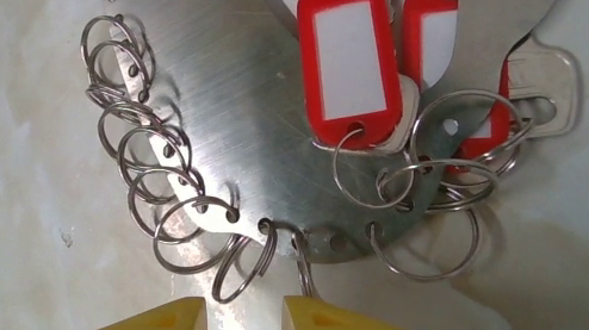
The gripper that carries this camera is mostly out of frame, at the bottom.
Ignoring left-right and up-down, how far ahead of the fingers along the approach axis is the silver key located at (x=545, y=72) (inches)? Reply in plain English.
Around 1.1 inches forward.

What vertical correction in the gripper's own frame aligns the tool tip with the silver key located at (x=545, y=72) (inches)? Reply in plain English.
It's 1.7 inches up in the gripper's frame.

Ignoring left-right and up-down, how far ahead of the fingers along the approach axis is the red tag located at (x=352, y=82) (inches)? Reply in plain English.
Around 1.4 inches forward.

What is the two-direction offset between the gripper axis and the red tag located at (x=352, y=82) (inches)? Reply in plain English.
Move the gripper 1.0 inches to the right and 1.5 inches up.

